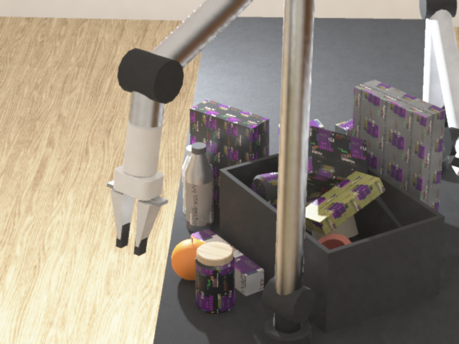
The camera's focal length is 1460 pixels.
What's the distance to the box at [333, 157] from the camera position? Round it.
Around 2.8 metres

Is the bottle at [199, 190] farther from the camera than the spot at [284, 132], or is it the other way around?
The bottle at [199, 190]

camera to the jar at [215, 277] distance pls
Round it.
Around 2.7 metres

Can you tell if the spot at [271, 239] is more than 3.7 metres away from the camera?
Nope

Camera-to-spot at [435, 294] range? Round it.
Around 2.8 metres

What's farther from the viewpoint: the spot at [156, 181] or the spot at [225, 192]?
The spot at [225, 192]

